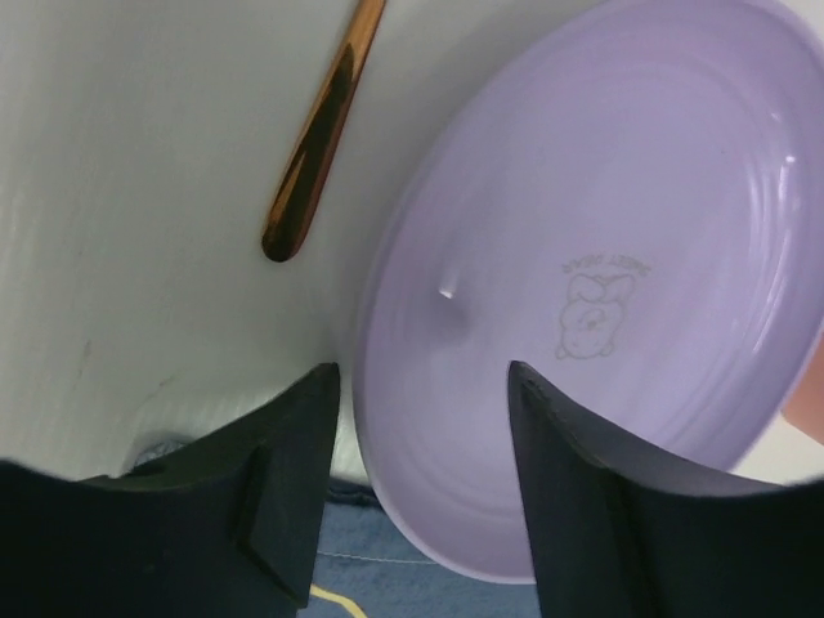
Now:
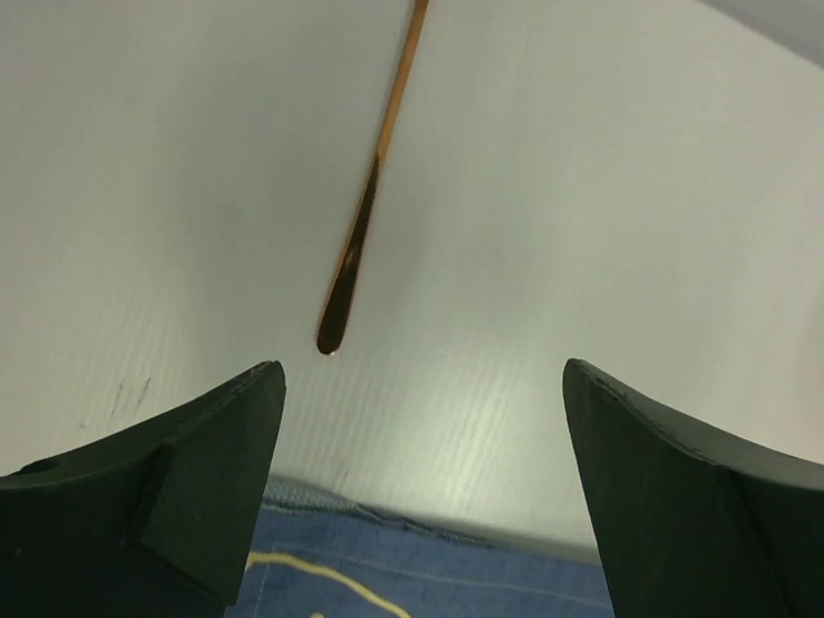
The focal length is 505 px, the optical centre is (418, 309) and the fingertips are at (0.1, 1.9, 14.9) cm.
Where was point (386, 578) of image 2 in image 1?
[334, 566]
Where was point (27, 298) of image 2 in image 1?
out of view
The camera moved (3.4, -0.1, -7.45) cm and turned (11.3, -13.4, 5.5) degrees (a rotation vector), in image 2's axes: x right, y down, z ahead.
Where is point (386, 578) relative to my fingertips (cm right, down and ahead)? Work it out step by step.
In image 1: (334, 566)
Lens distortion: small
Corrected for the turn = (334, 566) rotated by (-11.3, 13.4, -5.5) degrees = (483, 707)
Disparity in y = 707 - 578 = 129 px
Pixels from centre = 707 - 309 = 398 px
Depth = (focal length * move down - pixels from centre * move ahead) / disparity = (505 * (-0.1) - 398 * (-7.45)) / 129 = (-50.5 - (-2965.1)) / 129 = 2914.6 / 129 = 22.6 cm
Right of the camera ≈ -1.4 cm
Down from the camera ≈ 12.2 cm
From the fingertips = (right, down, depth) - fingertips = (-1.4, 12.2, 22.6) - (0.1, 1.9, 14.9) = (-1.5, 10.3, 7.7) cm
If I closed now, would that point be between the fingertips? no
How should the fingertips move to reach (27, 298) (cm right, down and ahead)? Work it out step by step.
In image 1: out of view, so can't triangulate
Depth ≈ 18.9 cm
Right of the camera ≈ -14.9 cm
Down from the camera ≈ -0.5 cm
From the fingertips = (right, down, depth) - fingertips = (-14.9, -0.5, 18.9) - (0.1, 1.9, 14.9) = (-15.0, -2.4, 4.0) cm
If I closed now, would that point be between the fingertips? no
